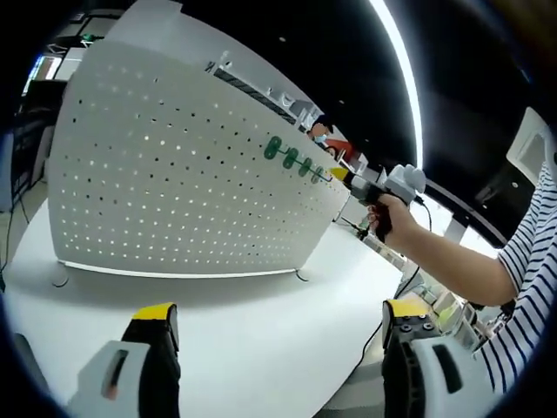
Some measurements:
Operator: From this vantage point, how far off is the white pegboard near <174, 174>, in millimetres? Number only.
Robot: 239
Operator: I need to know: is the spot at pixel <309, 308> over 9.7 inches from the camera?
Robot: Yes.
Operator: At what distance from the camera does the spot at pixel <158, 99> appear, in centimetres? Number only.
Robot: 16.6
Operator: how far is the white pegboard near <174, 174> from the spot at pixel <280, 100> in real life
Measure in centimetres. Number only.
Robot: 265.4
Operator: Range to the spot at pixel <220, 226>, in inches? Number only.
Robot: 13.5
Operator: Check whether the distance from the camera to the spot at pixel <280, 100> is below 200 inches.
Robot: Yes.
